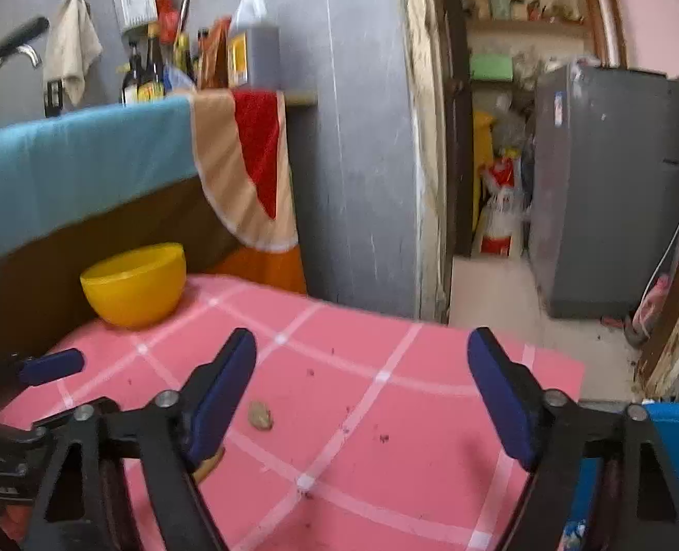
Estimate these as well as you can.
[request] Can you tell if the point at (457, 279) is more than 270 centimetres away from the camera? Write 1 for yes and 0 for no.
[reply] 0
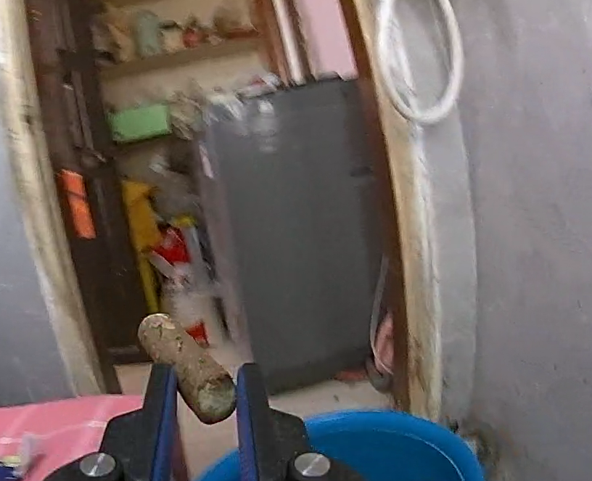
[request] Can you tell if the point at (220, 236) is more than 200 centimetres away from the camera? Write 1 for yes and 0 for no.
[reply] 0
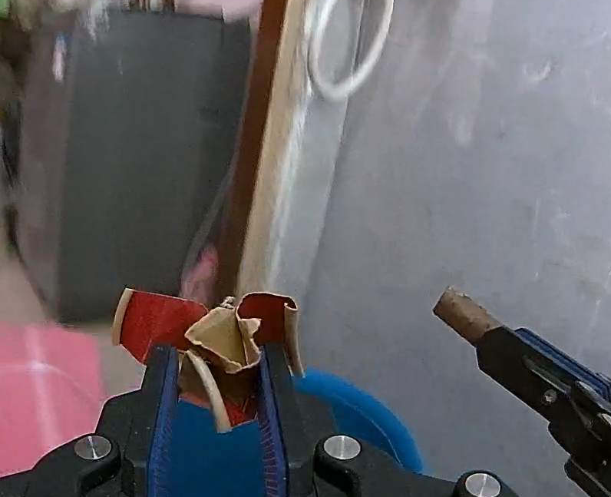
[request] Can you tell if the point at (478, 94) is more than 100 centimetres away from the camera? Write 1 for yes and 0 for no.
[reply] 0
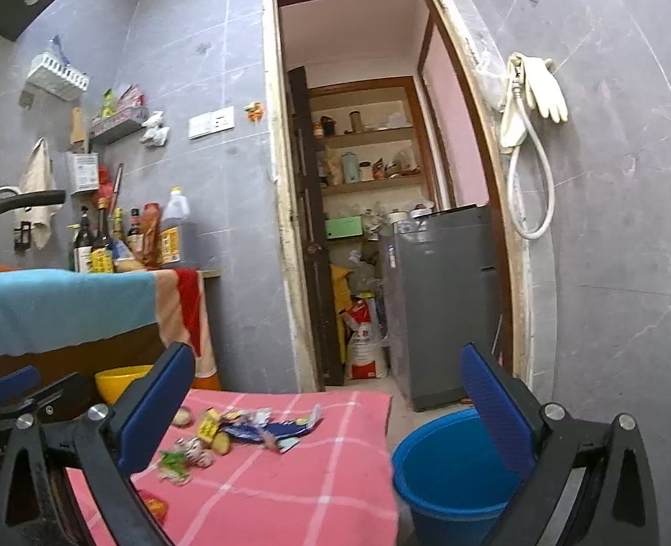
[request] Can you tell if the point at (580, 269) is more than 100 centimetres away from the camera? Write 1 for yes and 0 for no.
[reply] 0
